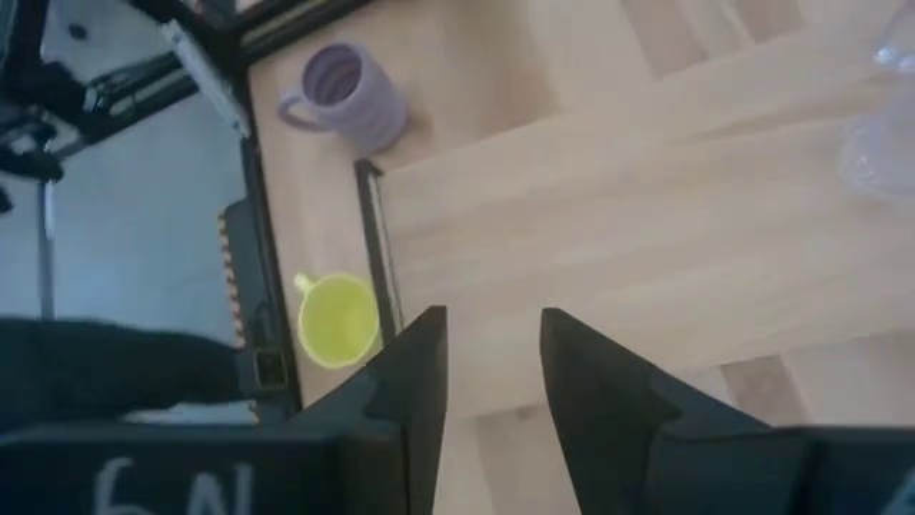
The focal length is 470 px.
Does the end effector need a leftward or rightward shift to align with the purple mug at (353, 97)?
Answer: left
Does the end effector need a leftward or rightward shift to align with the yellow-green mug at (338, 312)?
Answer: left
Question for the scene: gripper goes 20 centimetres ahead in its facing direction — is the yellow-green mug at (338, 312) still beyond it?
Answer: yes
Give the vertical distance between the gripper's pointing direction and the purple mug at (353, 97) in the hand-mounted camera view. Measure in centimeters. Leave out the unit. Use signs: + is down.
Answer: -4
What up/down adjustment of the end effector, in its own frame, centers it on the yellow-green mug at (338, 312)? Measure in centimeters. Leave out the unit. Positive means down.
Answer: 16
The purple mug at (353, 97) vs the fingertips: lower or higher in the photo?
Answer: higher
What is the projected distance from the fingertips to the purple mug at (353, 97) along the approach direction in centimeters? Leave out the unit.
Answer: 39
